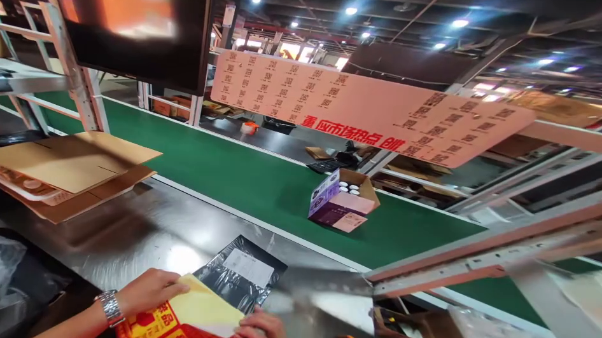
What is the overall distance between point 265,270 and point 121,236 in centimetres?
68.4

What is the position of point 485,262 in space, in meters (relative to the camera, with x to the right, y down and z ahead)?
(0.429, 0.317, 0.713)

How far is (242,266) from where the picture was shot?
20.99 inches

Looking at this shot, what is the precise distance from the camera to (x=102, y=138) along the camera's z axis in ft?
2.188

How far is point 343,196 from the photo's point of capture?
1.047m

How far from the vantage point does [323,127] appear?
0.559 metres

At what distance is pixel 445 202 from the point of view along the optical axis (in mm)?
2095

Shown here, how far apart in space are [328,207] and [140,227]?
0.913 meters

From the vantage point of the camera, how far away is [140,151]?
66.9cm

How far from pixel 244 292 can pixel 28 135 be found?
1.560 m

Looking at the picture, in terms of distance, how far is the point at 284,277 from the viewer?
0.758 m

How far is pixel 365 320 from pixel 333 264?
0.226 meters

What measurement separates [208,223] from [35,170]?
2.280ft

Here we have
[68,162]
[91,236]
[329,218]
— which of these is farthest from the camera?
[329,218]

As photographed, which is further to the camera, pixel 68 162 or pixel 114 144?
pixel 114 144

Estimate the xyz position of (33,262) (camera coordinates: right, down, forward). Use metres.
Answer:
(-0.950, 0.465, 0.402)

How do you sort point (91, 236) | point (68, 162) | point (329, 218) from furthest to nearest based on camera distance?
point (329, 218)
point (91, 236)
point (68, 162)

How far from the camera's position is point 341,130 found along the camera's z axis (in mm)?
560

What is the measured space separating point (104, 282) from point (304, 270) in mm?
715

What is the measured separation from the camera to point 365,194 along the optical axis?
117.1 centimetres

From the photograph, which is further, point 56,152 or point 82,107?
point 82,107

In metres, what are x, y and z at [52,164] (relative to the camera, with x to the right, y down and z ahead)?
(-0.806, -0.031, 0.421)
